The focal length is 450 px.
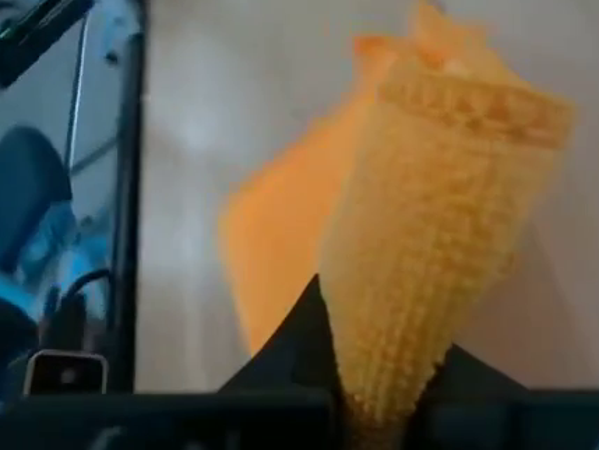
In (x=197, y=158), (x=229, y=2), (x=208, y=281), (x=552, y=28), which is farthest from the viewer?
(x=229, y=2)

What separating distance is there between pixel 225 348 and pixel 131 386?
7.9cm

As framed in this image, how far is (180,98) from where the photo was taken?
34.5 cm

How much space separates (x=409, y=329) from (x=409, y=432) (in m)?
0.014

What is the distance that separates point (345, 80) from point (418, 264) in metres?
0.201

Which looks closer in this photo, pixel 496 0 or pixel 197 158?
pixel 496 0

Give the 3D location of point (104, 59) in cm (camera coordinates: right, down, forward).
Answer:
(-19.0, -16.1, 43.9)

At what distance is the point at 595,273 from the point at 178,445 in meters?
0.160

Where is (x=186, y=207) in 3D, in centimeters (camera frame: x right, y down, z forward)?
(-7.4, -1.1, 29.8)

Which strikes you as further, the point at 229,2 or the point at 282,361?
the point at 229,2

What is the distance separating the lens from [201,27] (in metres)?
0.359

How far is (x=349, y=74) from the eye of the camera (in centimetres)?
24.7

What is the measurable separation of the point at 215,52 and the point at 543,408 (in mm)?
342

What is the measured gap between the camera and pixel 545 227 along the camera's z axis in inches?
6.48

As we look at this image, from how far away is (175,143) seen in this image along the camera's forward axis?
33.1 cm

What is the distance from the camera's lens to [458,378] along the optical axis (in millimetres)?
60

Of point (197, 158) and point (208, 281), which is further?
point (197, 158)

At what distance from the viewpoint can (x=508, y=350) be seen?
0.523ft

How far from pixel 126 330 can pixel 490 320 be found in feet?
0.738

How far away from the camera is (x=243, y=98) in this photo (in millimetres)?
298

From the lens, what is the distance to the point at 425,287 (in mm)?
65

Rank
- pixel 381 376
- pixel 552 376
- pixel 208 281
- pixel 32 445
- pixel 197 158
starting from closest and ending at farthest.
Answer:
pixel 32 445 < pixel 381 376 < pixel 552 376 < pixel 208 281 < pixel 197 158

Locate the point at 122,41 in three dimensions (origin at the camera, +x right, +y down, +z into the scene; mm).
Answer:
(-169, -175, 429)
